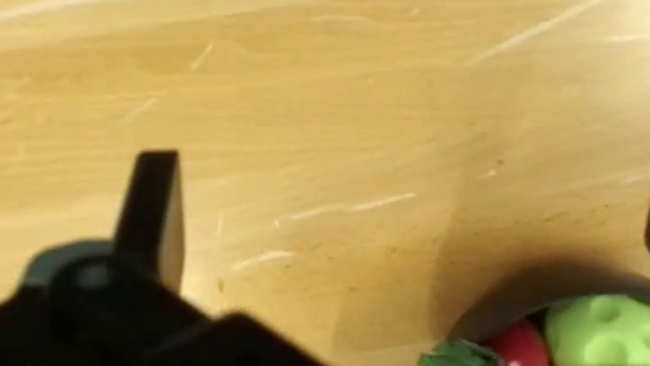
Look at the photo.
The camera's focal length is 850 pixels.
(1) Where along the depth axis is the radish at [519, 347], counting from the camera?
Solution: Looks like 45.5 cm.
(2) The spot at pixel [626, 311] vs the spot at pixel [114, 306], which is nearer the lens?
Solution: Going with the spot at pixel [114, 306].
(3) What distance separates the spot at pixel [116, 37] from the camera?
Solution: That's 41.2 cm.
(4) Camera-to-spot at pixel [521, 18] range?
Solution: I'd say 42.4 cm.
